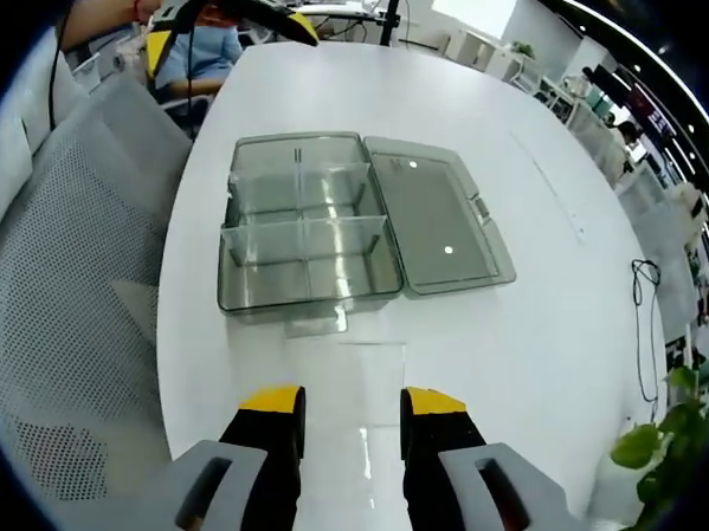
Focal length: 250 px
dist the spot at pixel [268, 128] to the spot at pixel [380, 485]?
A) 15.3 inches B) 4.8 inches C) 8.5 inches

A

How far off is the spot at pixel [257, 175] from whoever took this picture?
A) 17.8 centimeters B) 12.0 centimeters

A

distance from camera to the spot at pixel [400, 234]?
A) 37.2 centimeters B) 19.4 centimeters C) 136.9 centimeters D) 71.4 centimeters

B

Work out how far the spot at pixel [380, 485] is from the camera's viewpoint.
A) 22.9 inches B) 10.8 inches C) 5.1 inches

C

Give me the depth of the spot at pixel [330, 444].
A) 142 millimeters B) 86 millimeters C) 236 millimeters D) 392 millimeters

A

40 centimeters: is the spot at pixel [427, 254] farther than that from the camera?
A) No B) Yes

A

